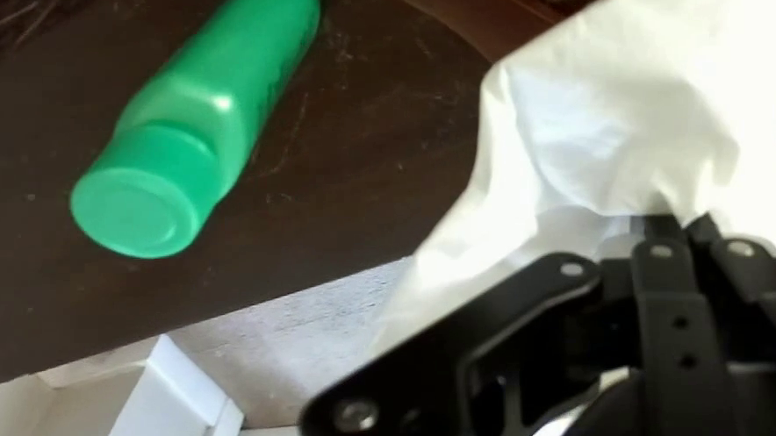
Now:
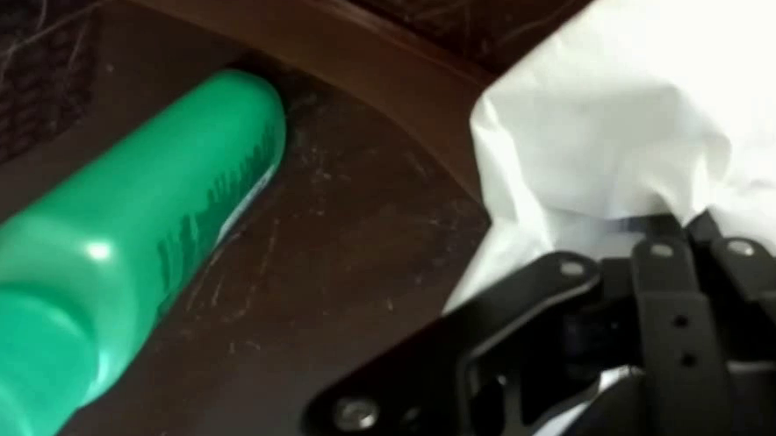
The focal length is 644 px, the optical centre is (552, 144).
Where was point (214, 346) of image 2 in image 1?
[253, 196]
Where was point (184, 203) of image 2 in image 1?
[268, 74]
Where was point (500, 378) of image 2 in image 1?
on the gripper
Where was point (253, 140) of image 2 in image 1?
[298, 25]
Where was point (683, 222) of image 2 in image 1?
moved
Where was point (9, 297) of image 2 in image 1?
[163, 133]
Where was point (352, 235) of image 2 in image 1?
[370, 107]
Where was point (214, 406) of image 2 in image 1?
[253, 246]
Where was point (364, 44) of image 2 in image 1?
out of view
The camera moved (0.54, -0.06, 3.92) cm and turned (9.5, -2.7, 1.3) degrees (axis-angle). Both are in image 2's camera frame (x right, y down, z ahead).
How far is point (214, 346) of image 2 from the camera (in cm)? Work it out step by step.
Match in image 1: (253, 196)
Lens distortion: small
Corrected for the turn = (253, 196) rotated by (-9.5, 2.7, -1.3) degrees = (284, 310)
Disparity in x = 284 - 214 = 70 px
Pixels from centre = 284 - 552 = -268 px
Depth = (focal length * move right - pixels from centre * move ahead) / disparity = (644 * 0.54 - (-268) * 3.92) / 70 = (347.76 - (-1050.56)) / 70 = 1398.32 / 70 = 20.0 cm
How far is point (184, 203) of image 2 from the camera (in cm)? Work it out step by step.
Match in image 1: (268, 74)
Lens distortion: small
Corrected for the turn = (268, 74) rotated by (-9.5, 2.7, -1.3) degrees = (304, 187)
Disparity in x = 304 - 184 = 120 px
Pixels from centre = 304 - 552 = -248 px
Depth = (focal length * move right - pixels from centre * move ahead) / disparity = (644 * 0.54 - (-248) * 3.92) / 120 = (347.76 - (-972.16)) / 120 = 1319.92 / 120 = 11.0 cm
